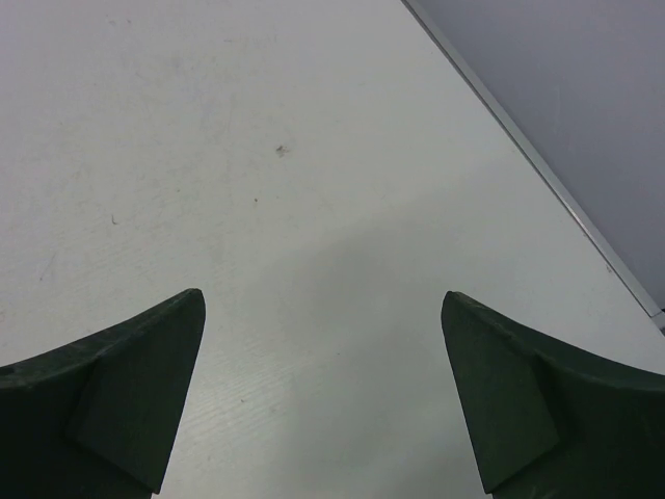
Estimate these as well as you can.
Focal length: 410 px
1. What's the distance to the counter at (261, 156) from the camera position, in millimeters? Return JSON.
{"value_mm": 335}
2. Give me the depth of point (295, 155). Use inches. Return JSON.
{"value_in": 13.2}
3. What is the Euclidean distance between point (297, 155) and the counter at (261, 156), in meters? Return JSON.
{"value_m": 0.030}
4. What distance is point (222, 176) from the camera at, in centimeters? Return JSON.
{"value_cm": 32.7}
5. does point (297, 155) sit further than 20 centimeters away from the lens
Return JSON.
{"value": true}
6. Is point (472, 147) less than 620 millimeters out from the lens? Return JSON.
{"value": true}
